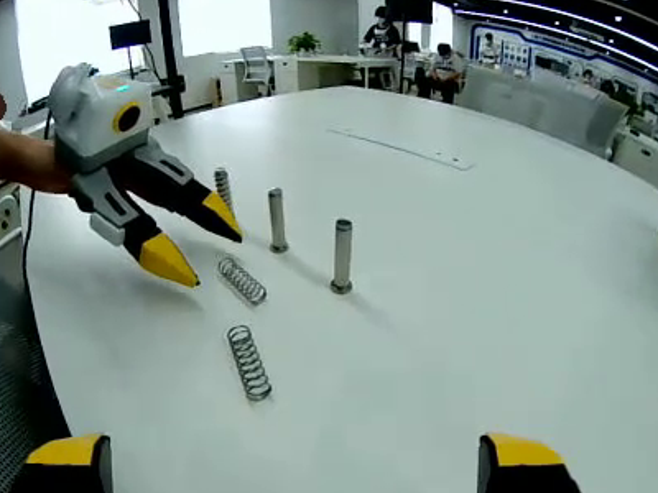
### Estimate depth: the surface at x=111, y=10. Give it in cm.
approximately 291.9 cm

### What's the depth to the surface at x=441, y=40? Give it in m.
approximately 5.561 m

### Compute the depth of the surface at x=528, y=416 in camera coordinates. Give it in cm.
approximately 17.2 cm

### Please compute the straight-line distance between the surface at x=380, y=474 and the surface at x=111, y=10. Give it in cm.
approximately 492.8 cm

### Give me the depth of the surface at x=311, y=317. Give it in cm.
approximately 24.4 cm

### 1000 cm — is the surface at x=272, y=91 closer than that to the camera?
yes

